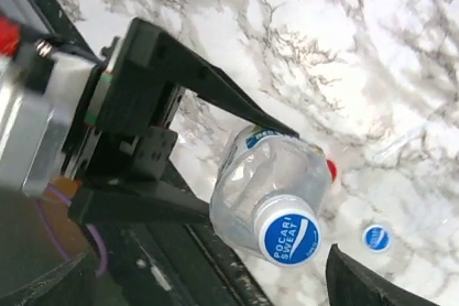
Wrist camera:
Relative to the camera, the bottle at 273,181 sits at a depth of 22.7 cm.
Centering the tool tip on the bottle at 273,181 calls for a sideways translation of 3.0 cm right.
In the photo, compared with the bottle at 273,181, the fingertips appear lower.
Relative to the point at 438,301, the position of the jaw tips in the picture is higher.
